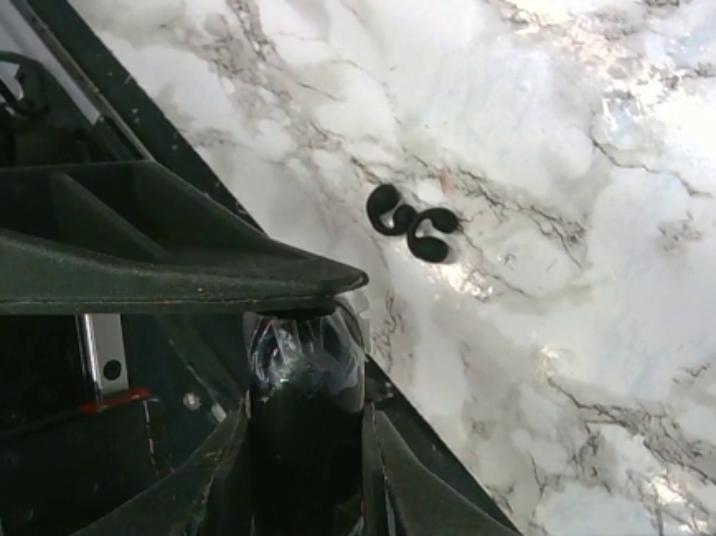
How far away does the earbud at (385,198) sit from the point where this was shot (centimeters)?
32.3 centimeters
Compared to 4 centimeters, is the earbud at (385,198) wider?
No
